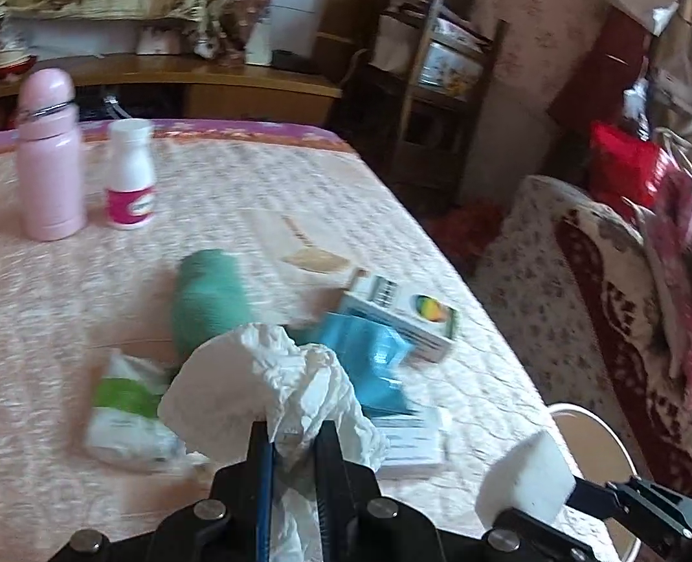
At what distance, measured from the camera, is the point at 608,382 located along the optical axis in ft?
2.27

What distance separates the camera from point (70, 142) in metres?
0.28

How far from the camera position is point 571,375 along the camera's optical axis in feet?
2.62

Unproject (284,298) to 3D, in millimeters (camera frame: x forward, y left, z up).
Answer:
(346, 54, -16)

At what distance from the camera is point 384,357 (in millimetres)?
278

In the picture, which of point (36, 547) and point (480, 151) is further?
point (480, 151)

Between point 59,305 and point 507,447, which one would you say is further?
point 507,447

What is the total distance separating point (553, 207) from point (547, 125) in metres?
0.90

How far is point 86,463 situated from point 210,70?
1.34 meters

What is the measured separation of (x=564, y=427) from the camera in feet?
1.64

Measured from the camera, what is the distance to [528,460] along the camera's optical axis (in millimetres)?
168

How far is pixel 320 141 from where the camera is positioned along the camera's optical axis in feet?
2.25

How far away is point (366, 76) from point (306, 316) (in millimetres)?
1451

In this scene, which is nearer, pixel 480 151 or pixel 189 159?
pixel 189 159

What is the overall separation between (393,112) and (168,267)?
4.080ft

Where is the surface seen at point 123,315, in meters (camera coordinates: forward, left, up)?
(0.275, 0.172, -0.024)

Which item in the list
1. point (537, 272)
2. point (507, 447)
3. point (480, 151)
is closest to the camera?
point (507, 447)

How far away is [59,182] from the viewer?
0.926 feet

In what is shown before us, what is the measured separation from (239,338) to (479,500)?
5.72 inches

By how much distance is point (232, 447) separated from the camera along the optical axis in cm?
12.0

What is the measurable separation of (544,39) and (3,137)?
71.54 inches

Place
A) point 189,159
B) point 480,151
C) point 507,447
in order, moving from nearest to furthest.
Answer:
point 507,447 → point 189,159 → point 480,151

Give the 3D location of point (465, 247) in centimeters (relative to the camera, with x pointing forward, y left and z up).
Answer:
(134.6, -41.7, 12.2)
